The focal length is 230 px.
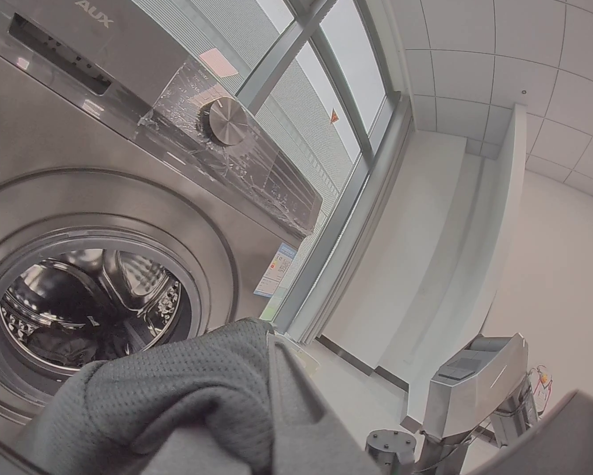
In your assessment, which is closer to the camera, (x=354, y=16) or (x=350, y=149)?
(x=354, y=16)

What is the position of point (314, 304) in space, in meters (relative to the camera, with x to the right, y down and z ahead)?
(0.179, 0.632, 2.166)

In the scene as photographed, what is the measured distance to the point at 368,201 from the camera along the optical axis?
2.25 m

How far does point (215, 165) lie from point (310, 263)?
2.01m

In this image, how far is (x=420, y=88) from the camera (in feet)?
6.75

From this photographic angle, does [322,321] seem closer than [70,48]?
No

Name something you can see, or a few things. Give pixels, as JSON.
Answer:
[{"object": "cloth", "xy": [185, 399]}]

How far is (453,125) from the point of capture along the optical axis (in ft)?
7.67

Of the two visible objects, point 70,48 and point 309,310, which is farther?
point 309,310

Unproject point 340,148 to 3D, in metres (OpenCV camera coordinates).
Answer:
(0.410, -0.785, 1.982)

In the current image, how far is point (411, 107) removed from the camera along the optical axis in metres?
2.41

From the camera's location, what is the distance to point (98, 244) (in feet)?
0.62

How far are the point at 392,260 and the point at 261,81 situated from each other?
2.19 m

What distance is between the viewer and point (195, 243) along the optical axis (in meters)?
0.29

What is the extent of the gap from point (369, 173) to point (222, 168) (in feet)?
7.51

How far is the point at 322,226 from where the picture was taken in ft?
7.42

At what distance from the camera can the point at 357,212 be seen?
2263 millimetres

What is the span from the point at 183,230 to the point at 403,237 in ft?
8.55
